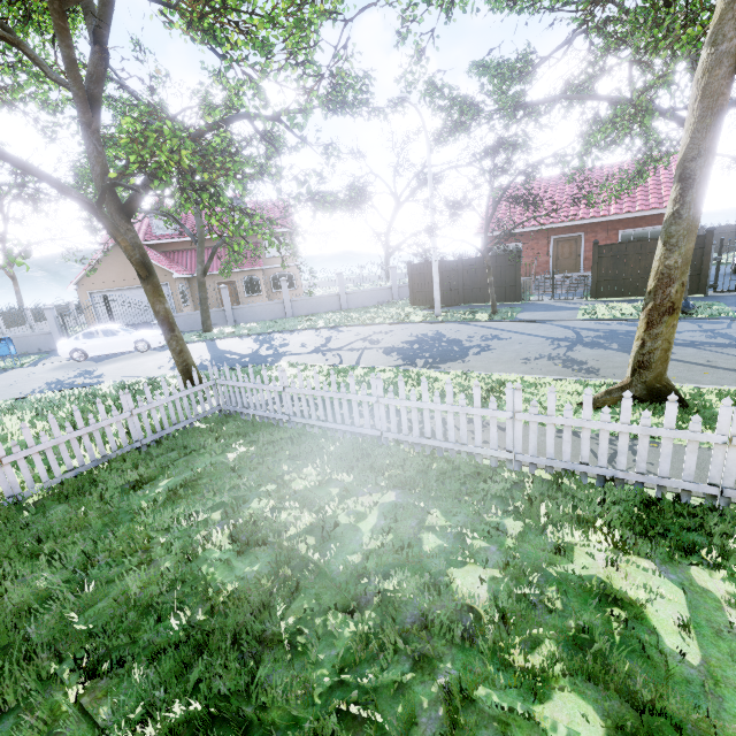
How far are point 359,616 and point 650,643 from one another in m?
2.06

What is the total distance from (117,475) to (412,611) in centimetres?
509

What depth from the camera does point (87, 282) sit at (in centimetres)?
2480

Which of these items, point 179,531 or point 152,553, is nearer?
point 152,553

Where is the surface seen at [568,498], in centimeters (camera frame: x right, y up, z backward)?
(220, -143, -404)

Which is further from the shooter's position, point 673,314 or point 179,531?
point 673,314

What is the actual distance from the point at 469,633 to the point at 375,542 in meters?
1.24

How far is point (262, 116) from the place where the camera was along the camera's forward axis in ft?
31.7

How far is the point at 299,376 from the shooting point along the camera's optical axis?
6488mm

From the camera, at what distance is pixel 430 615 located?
9.64 feet

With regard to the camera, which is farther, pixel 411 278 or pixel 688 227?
pixel 411 278

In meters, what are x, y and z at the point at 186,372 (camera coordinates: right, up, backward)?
(-5.06, -0.11, -10.27)

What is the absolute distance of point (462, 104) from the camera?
590 inches

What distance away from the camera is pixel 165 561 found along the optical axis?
3834 millimetres

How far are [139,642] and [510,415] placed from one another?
4304 mm

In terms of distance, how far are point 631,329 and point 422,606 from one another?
1222cm

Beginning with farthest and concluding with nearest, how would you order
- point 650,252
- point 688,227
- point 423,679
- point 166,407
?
point 650,252
point 166,407
point 688,227
point 423,679

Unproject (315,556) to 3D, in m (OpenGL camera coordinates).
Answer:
(-0.51, -1.85, -3.62)

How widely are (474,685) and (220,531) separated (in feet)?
9.55

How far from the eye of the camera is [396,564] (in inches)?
137

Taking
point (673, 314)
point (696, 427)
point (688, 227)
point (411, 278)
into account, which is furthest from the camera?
point (411, 278)

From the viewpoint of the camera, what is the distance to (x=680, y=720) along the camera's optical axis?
214cm

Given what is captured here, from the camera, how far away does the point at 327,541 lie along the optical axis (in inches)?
152
